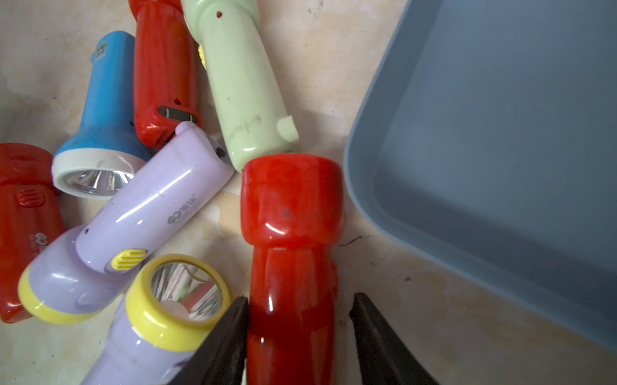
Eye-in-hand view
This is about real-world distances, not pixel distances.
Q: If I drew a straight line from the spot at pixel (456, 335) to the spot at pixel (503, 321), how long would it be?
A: Just about 0.018 meters.
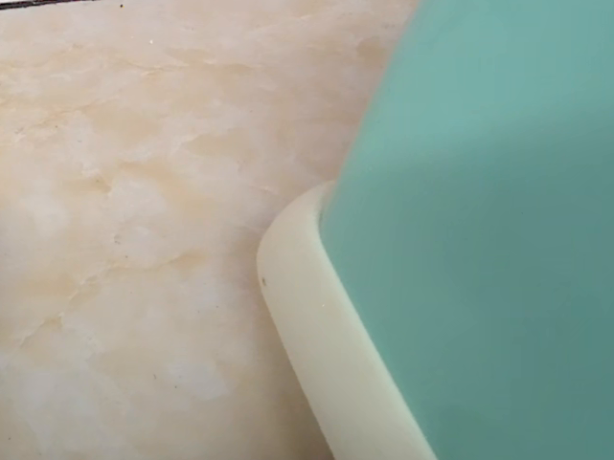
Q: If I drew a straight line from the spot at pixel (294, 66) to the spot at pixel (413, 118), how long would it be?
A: Just about 0.220 meters.
